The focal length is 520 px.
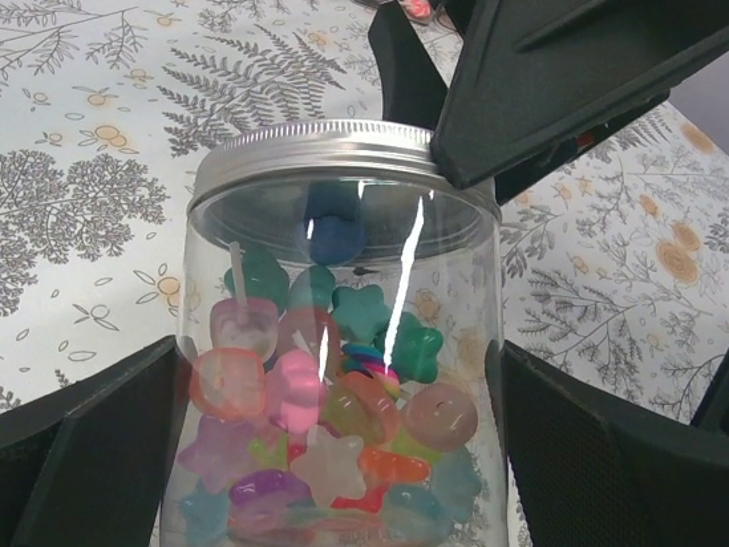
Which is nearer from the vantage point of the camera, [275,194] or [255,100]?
[275,194]

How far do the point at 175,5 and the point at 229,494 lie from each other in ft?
1.12

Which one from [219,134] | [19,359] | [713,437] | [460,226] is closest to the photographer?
[713,437]

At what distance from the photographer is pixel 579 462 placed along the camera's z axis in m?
0.09

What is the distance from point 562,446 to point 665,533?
0.03 metres

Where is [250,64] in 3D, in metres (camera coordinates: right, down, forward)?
(-0.074, -0.136, 0.337)

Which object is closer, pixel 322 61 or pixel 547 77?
pixel 547 77

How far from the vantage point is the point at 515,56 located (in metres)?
0.12

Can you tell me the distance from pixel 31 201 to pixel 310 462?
0.676 feet

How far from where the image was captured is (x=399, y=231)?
10.6cm

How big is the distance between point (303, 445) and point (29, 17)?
1.030 ft

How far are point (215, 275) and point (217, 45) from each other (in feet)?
0.91

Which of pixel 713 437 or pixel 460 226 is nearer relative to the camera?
pixel 713 437

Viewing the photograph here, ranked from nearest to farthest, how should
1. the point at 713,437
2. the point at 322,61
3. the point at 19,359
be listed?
the point at 713,437, the point at 19,359, the point at 322,61

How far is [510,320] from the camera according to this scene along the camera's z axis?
0.31 m

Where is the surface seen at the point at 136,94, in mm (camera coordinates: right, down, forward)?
(-127, -99, 286)

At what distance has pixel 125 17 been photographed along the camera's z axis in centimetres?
31.6

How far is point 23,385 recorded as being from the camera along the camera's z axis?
0.616 ft

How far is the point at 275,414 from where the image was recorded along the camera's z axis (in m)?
0.10

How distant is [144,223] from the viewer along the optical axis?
0.24 meters

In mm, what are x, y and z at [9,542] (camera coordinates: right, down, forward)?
(-48, 36, 66)

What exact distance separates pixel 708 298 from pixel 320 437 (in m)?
0.41

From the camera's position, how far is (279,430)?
0.313 ft
